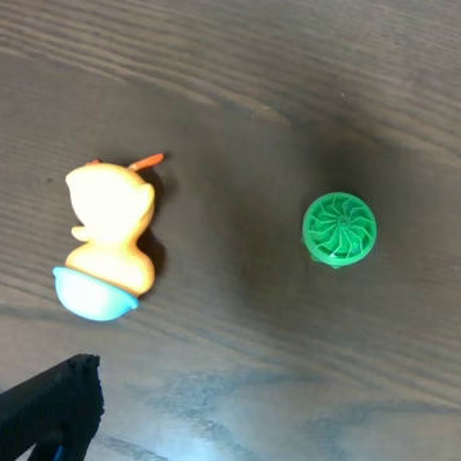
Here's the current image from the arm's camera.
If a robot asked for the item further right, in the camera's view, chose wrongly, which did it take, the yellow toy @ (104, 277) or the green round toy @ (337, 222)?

the yellow toy

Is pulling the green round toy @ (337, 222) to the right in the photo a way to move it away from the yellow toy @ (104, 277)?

yes

